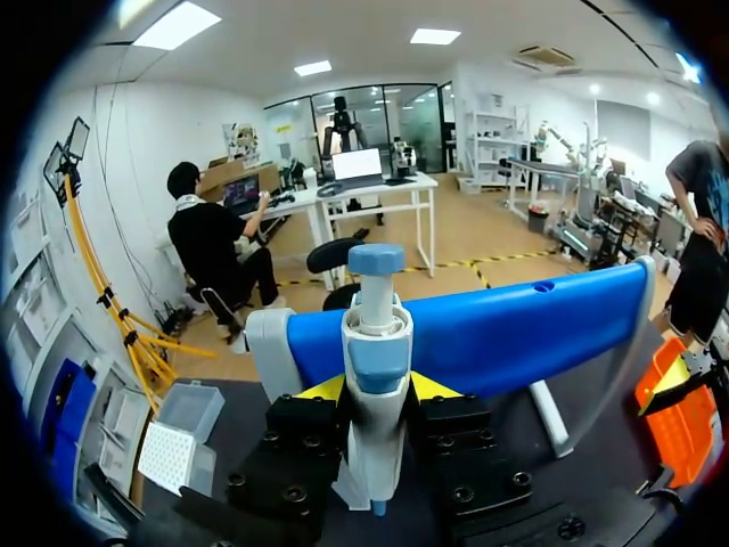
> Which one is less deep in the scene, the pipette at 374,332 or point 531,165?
Between the pipette at 374,332 and point 531,165, the one closer to the camera is the pipette at 374,332.
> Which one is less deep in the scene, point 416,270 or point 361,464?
Between point 416,270 and point 361,464, the one closer to the camera is point 361,464.
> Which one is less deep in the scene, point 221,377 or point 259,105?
Between point 221,377 and point 259,105, the one closer to the camera is point 221,377.
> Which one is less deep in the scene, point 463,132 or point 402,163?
Between point 463,132 and point 402,163, the one closer to the camera is point 402,163.
